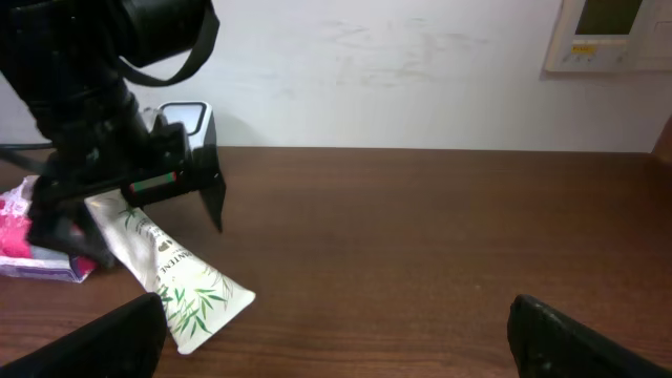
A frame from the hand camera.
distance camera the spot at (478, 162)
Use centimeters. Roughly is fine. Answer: 58 cm
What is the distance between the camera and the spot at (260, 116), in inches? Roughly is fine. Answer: 24 in
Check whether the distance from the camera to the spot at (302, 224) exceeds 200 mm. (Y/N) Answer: Y
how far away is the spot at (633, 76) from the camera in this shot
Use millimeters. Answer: 560 mm
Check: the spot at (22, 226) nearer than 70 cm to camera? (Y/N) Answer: Y
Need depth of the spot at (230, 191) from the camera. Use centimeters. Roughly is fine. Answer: 49 cm
